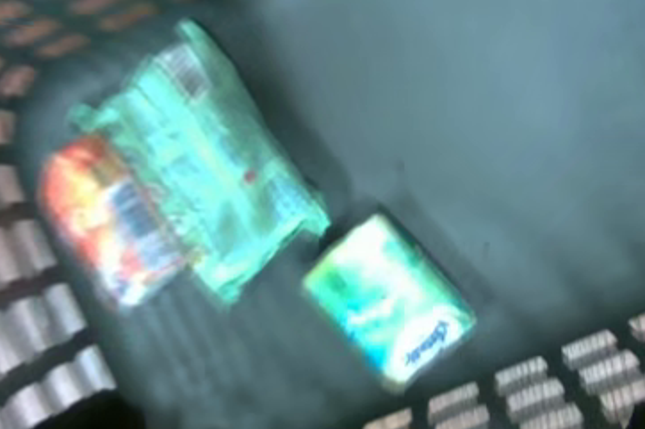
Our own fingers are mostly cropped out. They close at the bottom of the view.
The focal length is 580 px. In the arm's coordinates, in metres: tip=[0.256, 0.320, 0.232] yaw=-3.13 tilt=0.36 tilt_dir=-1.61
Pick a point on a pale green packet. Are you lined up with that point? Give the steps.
Pale green packet: at (180, 123)
Going straight down, the gripper lands at: (369, 253)
Offset right in the picture ≈ -0.092 m
Offset up in the picture ≈ 0.062 m
Picture right, in the arm's axes = (cos(yaw), sin(yaw)) = (cos(-3.13), sin(-3.13)) = (-1.000, -0.012)
Picture up, in the arm's axes = (-sin(yaw), cos(yaw)) = (0.012, -1.000)
Move = offset right × picture right + offset up × picture up = -0.092 × (-1.000, -0.012) + 0.062 × (0.012, -1.000) = (0.093, -0.061) m
New position = tip + move = (0.256, 0.320) + (0.093, -0.061) = (0.349, 0.259) m
Distance to move = √(0.093² + (-0.061)²) = 0.111 m
Lined up (within 0.02 m)? 0.111 ≥ 0.02, so no
